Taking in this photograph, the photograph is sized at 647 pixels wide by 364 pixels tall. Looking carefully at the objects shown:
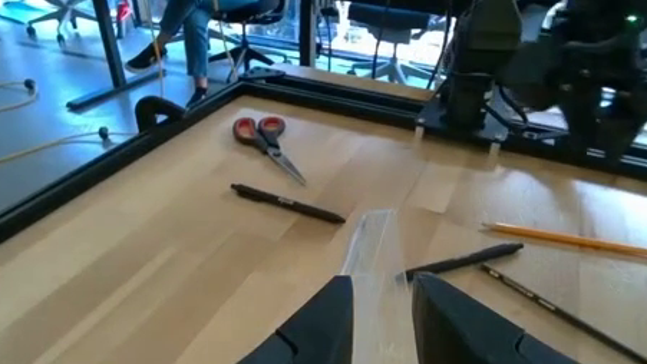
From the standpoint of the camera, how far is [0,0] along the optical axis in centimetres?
546.0

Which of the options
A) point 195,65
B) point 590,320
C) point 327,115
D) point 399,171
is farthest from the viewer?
point 195,65

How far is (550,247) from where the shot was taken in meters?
0.486

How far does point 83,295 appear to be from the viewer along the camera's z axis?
40.4 centimetres

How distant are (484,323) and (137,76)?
391.4cm

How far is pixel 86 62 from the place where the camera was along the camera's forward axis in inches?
162.88

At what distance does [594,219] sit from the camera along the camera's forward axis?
532 millimetres

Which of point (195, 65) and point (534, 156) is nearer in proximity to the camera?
point (534, 156)

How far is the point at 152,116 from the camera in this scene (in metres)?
0.717

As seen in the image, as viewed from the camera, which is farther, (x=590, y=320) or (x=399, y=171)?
(x=399, y=171)

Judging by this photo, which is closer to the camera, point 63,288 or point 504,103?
point 63,288

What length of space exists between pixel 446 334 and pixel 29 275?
0.458m

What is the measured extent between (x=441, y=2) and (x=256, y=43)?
2.909 metres

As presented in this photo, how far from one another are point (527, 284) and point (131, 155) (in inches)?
19.69

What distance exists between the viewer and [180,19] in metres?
3.018

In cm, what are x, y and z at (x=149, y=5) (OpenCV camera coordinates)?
(-161.2, -163.8, 442.8)

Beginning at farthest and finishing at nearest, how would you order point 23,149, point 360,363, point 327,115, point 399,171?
point 23,149
point 327,115
point 399,171
point 360,363

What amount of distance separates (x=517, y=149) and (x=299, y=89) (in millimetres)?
370

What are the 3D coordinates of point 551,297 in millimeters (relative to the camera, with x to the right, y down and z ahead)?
(212, 107, 421)

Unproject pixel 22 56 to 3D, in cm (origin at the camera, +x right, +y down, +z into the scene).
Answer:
(-267.3, -110.8, 419.2)

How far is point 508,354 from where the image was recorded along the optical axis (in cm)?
6.4

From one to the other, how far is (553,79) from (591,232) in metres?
0.225

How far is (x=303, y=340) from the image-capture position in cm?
7.0
